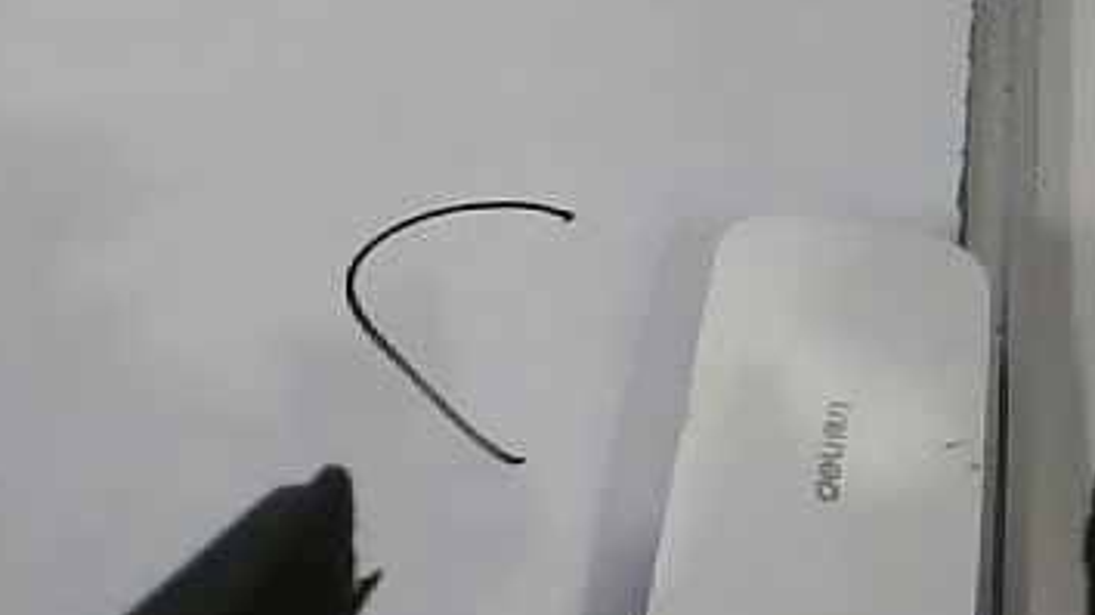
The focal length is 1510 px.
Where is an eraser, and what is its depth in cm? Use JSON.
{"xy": [818, 514], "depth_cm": 28.9}
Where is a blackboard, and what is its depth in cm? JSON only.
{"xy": [44, 38], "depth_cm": 39.6}
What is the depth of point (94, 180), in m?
0.368
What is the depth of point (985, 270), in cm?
36.4
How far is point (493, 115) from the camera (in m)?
0.388
